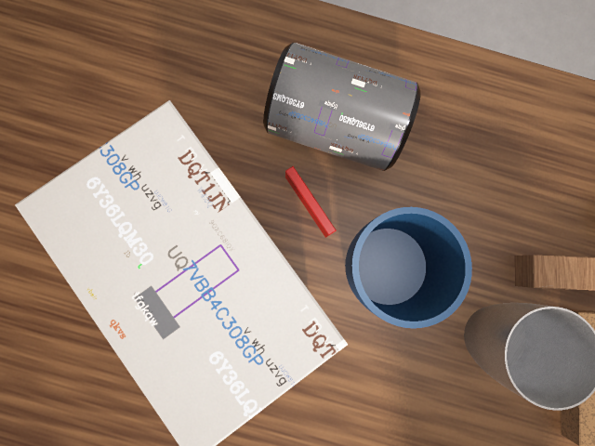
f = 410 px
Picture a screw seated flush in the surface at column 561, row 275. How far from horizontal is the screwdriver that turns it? approx. 90 degrees
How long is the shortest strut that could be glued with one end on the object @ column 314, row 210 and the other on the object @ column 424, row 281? approx. 1.5 cm
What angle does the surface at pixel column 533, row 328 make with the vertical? approx. 11 degrees
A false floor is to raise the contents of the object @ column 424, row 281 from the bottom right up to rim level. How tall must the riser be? approx. 6.9 cm
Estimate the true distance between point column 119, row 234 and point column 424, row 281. approx. 28.6 cm
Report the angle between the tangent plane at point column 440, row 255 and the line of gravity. approx. 5 degrees
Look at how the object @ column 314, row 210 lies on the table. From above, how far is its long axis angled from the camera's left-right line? approx. 57 degrees
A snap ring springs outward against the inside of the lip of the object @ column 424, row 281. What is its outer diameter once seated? approx. 7.6 cm
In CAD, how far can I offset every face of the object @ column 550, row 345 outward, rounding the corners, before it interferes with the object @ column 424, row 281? approx. 3.4 cm
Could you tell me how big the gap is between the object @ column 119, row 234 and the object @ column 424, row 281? approx. 3.1 cm
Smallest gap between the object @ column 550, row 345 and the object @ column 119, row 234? approx. 13.2 cm
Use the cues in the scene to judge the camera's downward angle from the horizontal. approx. 84 degrees
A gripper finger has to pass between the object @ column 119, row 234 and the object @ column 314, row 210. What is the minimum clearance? approx. 4.1 cm
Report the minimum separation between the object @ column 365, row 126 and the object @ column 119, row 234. approx. 5.8 cm
